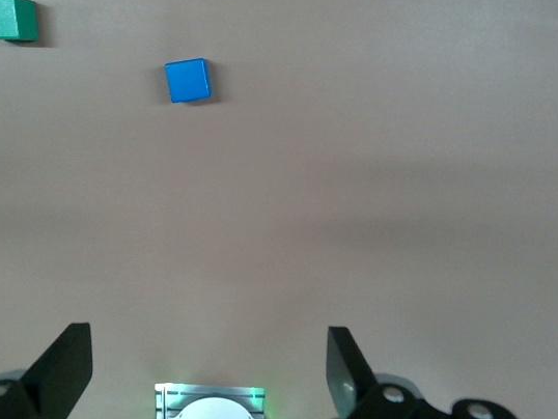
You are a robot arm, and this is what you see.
Input: If you cropped inward from the right edge of this photo, which would be cut off first, the small solid blue cube @ (188, 76) or the small green cube @ (5, 17)?
Output: the small solid blue cube
Input: For the slowest grab of the small green cube @ (5, 17), should the gripper parked at the right or left edge of the picture be used?
Output: right
